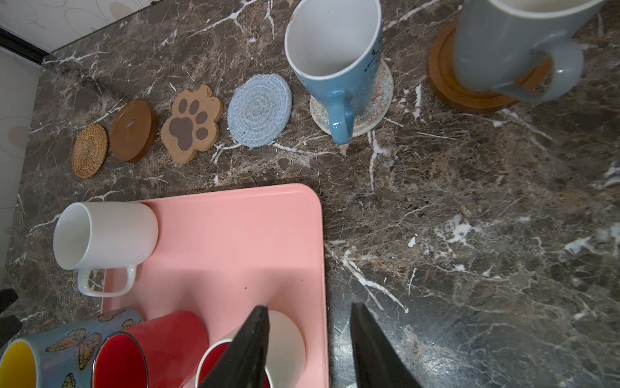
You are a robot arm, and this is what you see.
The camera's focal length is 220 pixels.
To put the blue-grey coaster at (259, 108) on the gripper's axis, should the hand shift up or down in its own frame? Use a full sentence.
To aim directly at the blue-grey coaster at (259, 108), the end effector must shift, in its own frame, up.
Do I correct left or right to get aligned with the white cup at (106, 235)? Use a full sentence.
Relative to the end effector, the white cup at (106, 235) falls on the left.
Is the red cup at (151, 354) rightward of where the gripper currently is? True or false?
false
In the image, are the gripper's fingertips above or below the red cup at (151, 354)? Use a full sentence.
The gripper's fingertips appear above the red cup at (151, 354) in the image.
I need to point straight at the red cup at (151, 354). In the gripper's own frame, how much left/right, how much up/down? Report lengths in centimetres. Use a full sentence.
The sideways and vertical offset from the gripper's axis to the red cup at (151, 354) is 16.5 centimetres left and 15.7 centimetres down.
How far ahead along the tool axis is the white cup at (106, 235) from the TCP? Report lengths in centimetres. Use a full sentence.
The forward distance from the fingertips along the gripper's pointing direction to the white cup at (106, 235) is 16.9 centimetres.
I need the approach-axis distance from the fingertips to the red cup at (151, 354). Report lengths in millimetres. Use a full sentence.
The along-axis distance from the fingertips to the red cup at (151, 354) works out to 71 millimetres.
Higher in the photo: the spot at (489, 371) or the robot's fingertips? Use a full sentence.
In the photo, the robot's fingertips appear higher than the spot at (489, 371).
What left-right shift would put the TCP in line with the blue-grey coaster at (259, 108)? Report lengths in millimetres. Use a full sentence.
Seen from the wrist camera, the blue-grey coaster at (259, 108) is offset from the fingertips by 70 millimetres left.
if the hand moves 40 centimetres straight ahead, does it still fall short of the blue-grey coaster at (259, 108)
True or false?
false
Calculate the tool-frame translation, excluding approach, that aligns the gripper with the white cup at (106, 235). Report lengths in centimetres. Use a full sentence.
To line the gripper up with the white cup at (106, 235) in its own frame, it should move 26.3 centimetres left and 8.6 centimetres down.
